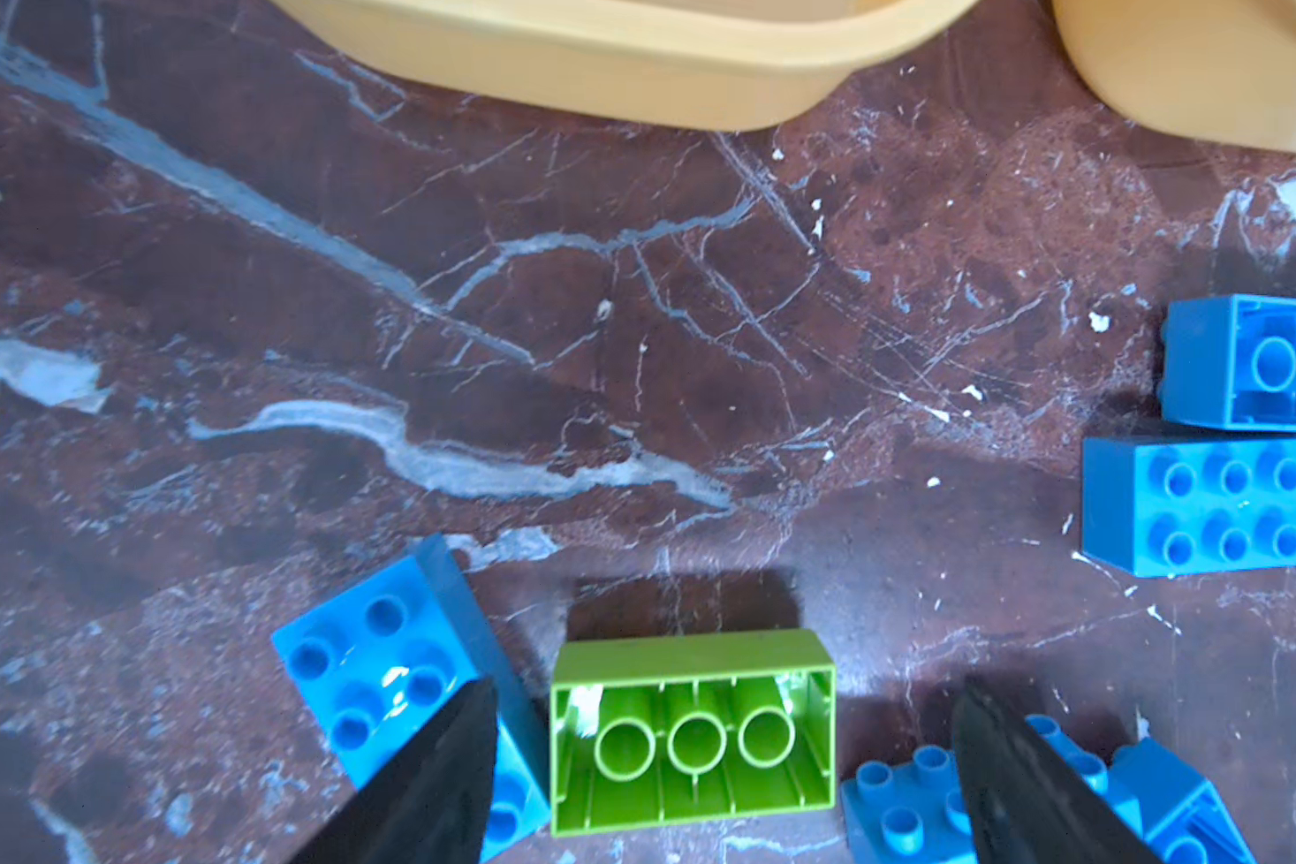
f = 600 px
Q: Which horizontal direction in the frame leads the lime green lego at (688,723) to the blue lego at (1189,505)?
A. left
B. right
A: B
Q: Which vertical direction in the frame gets the blue studded plastic brick at (1266,362) over to the lime green lego at (688,723)?
A. up
B. down
A: B
Q: Moving the lime green lego at (688,723) toward the blue lego at (1189,505): up or down, as seen in the picture?
A. down
B. up
A: B
